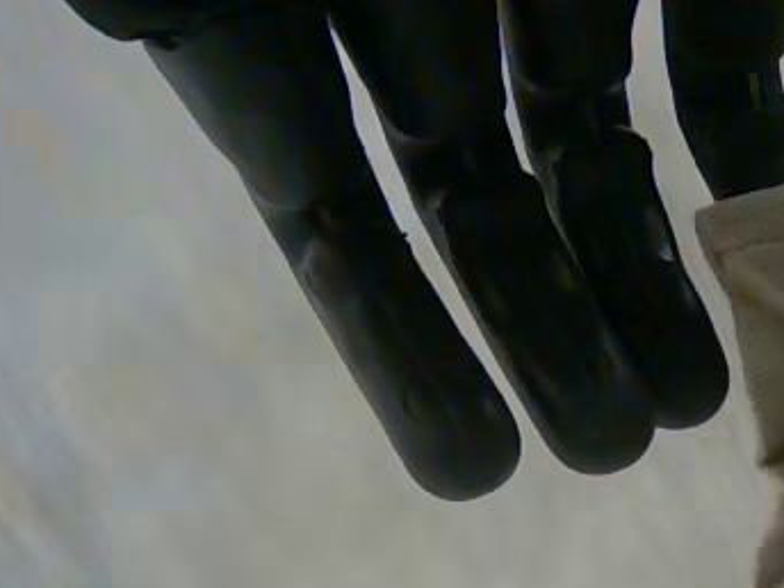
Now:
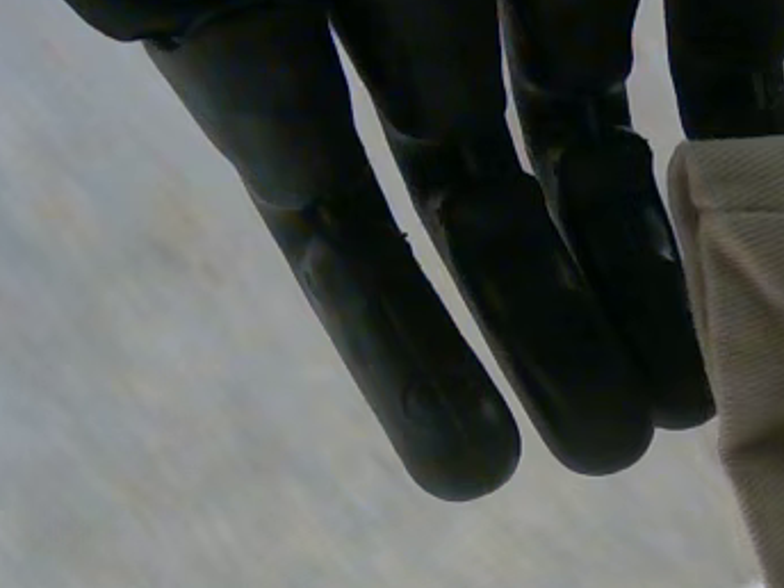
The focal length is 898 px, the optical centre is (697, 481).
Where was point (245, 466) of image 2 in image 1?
[381, 518]
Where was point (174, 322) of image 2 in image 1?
[318, 397]
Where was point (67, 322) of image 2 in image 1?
[231, 402]
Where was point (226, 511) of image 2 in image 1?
[367, 558]
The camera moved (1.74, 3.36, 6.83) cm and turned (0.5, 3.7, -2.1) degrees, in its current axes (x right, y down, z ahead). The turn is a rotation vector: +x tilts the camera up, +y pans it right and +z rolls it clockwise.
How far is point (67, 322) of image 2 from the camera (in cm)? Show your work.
In image 1: (231, 402)
Lens distortion: too large to triangulate
Estimated depth ≈ 54.6 cm
